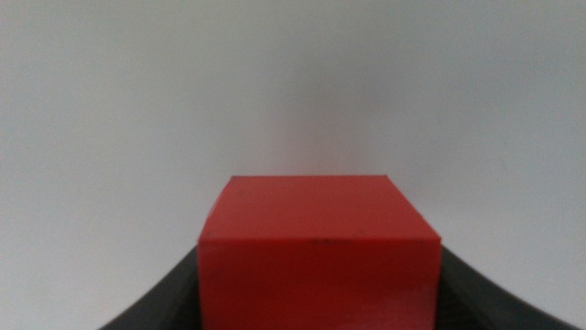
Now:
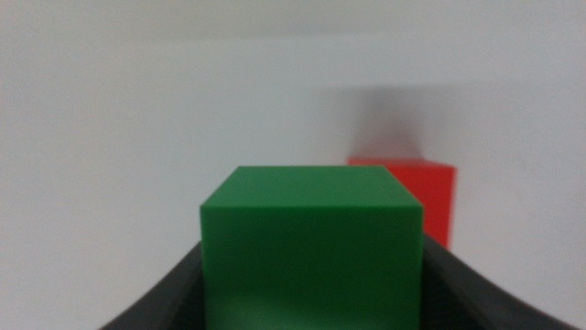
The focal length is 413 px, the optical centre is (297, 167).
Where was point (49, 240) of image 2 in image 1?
out of view
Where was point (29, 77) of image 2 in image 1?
[466, 231]
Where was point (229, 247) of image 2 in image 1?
moved
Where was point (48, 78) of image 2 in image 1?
[492, 237]
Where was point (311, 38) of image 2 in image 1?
out of view
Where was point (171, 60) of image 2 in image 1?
out of view
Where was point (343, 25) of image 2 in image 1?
out of view
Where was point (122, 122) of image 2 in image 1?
[569, 308]
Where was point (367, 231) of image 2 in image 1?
moved
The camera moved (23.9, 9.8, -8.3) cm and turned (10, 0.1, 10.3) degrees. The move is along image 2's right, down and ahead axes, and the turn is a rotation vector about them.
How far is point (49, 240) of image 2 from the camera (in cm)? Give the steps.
Same point in image 1: out of view, so can't triangulate
Depth by eye ≈ 26.0 cm
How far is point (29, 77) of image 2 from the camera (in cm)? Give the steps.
Same point in image 1: (466, 231)
Lens distortion: small
With the camera's turn undone = (466, 231) rotated by (-10, -0.1, -10.3) degrees = (487, 274)
Parallax in x = 487 - 29 = 458 px
Pixels from centre = 487 - 297 = 190 px
Depth = (focal length × move right - pixels from centre × move ahead) / parallax = (413 × 23.9 - 190 × (-8.3)) / 458 = (9870.7 - (-1577)) / 458 = 11447.7 / 458 = 25.0 cm
